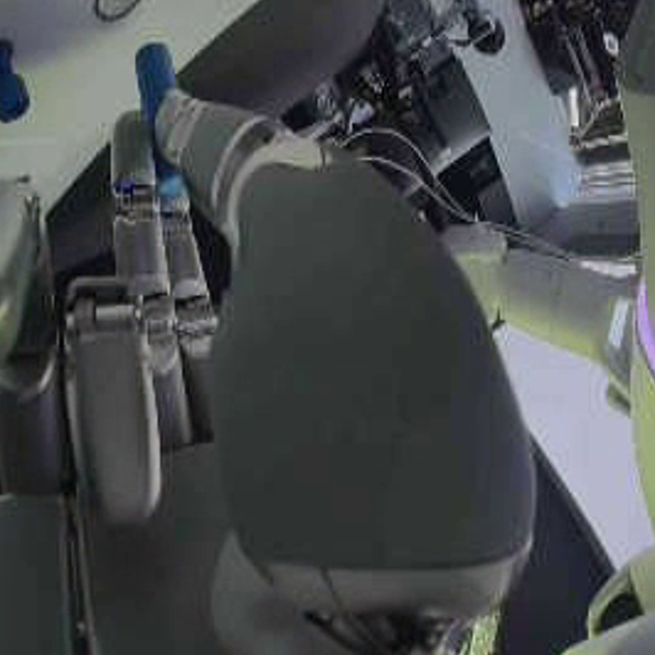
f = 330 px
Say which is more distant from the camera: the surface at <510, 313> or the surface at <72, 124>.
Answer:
surface at <510, 313>
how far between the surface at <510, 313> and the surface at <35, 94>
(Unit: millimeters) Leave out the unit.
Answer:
568
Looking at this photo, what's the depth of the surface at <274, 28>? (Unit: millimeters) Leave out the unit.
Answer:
225
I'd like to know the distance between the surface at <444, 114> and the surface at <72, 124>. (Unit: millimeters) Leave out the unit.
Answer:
1470
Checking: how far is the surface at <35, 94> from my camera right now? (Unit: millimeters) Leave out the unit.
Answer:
89
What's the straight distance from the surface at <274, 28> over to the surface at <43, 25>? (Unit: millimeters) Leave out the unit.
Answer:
207
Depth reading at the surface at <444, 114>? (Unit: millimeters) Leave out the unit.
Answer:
1286
